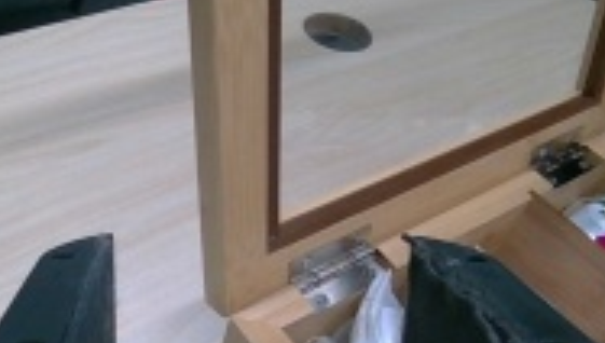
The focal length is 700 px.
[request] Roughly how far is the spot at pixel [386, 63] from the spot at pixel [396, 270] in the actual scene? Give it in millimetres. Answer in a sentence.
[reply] The distance of the spot at pixel [386, 63] from the spot at pixel [396, 270] is about 73 millimetres.
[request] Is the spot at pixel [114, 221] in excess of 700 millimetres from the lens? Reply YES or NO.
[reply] NO
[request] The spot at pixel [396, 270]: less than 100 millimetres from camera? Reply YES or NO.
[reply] NO
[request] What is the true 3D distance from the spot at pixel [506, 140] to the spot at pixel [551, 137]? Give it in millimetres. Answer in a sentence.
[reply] The spot at pixel [506, 140] and the spot at pixel [551, 137] sit about 31 millimetres from each other.
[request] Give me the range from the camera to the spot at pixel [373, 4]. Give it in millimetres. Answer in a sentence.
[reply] Seen from the camera, the spot at pixel [373, 4] lies at a depth of 230 millimetres.
